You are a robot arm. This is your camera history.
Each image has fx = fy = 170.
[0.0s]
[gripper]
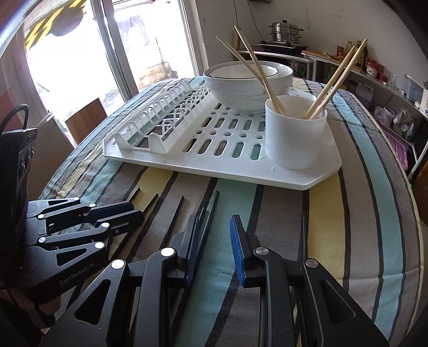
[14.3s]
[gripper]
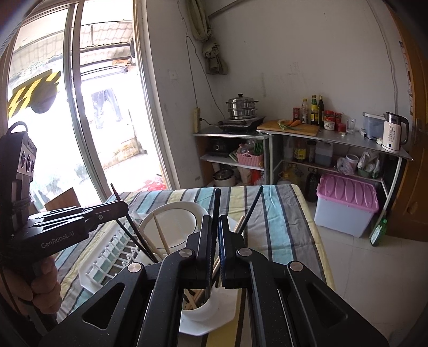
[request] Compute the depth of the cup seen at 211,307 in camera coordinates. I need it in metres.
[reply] 0.187 m
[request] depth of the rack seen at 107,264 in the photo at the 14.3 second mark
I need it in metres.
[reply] 0.299 m
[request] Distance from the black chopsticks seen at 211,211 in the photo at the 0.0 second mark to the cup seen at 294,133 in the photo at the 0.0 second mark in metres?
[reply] 0.108 m
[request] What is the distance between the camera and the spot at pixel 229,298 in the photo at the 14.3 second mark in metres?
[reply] 0.219 m
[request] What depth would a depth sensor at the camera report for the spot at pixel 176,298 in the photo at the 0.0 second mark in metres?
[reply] 0.109 m
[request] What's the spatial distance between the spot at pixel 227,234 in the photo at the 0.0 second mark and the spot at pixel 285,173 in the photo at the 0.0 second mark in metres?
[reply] 0.086 m
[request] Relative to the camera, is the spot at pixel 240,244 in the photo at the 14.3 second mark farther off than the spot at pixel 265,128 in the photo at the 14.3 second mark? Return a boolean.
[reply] false
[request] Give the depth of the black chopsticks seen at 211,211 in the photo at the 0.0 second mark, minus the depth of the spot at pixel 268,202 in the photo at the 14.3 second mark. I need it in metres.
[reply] -0.294 m
